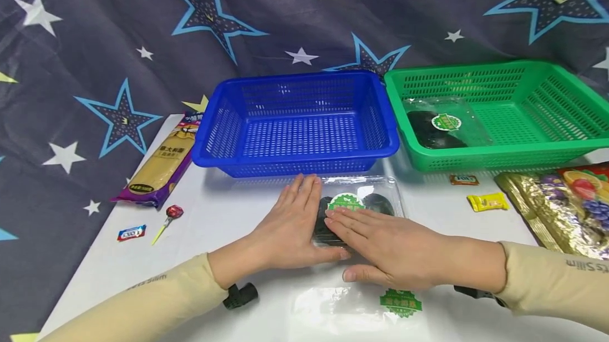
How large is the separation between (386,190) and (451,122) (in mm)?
189

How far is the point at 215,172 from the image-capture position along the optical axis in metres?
0.549

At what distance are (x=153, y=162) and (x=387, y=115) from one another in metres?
0.474

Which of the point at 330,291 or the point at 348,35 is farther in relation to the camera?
the point at 348,35

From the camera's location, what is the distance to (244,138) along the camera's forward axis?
587 millimetres

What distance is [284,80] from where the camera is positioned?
574 millimetres

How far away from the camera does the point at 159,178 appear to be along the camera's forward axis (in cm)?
51.6

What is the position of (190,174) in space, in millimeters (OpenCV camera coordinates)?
(-236, 8, 547)

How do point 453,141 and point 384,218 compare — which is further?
point 453,141

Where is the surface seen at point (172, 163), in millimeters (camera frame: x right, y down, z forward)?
(-270, -17, 540)

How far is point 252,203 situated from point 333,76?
0.343 metres

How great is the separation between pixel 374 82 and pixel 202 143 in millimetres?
358

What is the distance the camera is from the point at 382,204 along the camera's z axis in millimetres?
400

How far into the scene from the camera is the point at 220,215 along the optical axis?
0.483 metres

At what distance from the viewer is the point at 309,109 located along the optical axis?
0.624 m

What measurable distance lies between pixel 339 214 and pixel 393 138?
0.167m

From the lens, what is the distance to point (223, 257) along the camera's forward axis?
307 millimetres

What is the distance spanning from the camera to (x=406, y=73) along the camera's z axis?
1.783 feet

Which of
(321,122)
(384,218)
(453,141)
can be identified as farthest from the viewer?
(321,122)

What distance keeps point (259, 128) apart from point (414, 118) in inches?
13.28

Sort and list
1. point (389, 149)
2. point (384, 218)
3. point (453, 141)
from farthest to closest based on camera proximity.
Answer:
point (453, 141), point (389, 149), point (384, 218)

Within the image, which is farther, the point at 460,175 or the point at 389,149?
the point at 460,175

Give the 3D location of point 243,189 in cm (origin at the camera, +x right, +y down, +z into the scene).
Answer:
(-11.8, 3.9, 51.4)
